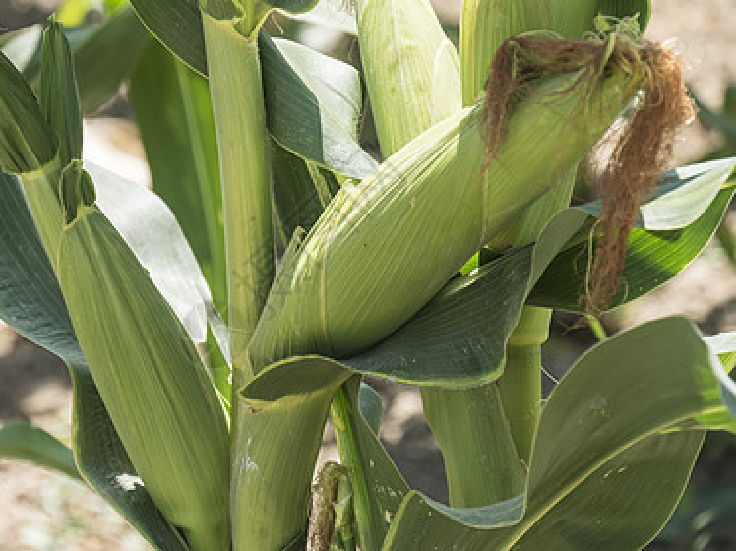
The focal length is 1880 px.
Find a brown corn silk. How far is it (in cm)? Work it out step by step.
Location: (630, 142)
Edge pixels: (573, 42), (611, 302)
Size in pixels = sqrt((611 - 573)**2 + (302 - 42)**2) = 263 px
Real size ~ 11.3 cm
Depth = focal length * real size / size in pixels = 1880 * 11.3 / 263 = 80.8 cm
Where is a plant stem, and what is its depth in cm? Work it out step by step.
Location: (243, 180)
Edge pixels: (227, 22), (250, 372)
Size in pixels = sqrt((250 - 227)**2 + (372 - 22)**2) = 351 px
Real size ~ 17.4 cm
Depth = focal length * real size / size in pixels = 1880 * 17.4 / 351 = 93.2 cm
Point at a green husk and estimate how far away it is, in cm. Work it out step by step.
Location: (443, 203)
Edge pixels: (254, 357), (632, 42)
Size in pixels = sqrt((632 - 254)**2 + (357 - 42)**2) = 492 px
Real size ~ 21.8 cm
Depth = focal length * real size / size in pixels = 1880 * 21.8 / 492 = 83.3 cm
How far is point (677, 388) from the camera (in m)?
0.81
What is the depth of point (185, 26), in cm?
99.8
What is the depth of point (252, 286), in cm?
94.2
